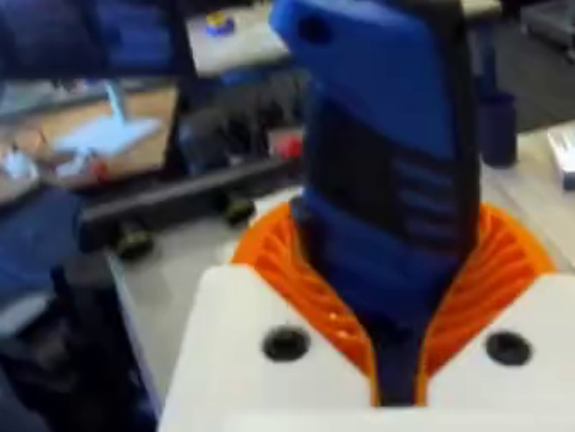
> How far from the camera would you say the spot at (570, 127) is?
92.2 centimetres
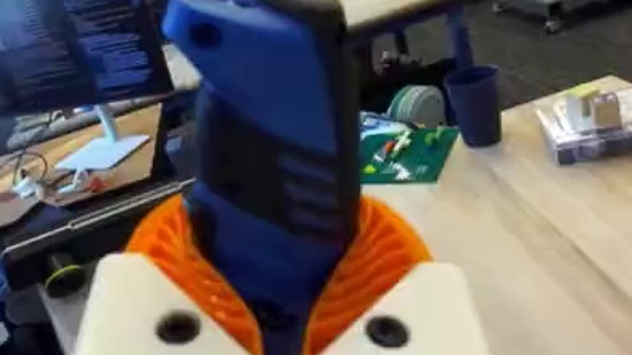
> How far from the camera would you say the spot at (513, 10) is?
413.3 centimetres
